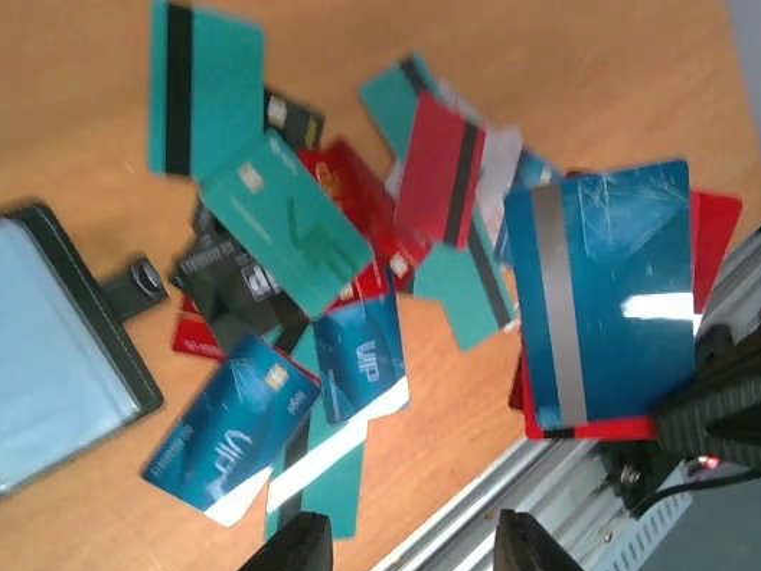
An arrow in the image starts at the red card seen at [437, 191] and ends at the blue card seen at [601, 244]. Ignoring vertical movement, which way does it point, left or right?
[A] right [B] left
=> A
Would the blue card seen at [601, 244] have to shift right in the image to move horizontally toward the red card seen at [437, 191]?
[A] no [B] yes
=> A
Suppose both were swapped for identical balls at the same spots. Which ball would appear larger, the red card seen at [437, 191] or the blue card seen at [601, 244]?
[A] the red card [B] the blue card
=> B
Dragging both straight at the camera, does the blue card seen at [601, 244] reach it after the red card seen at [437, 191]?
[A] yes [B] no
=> B
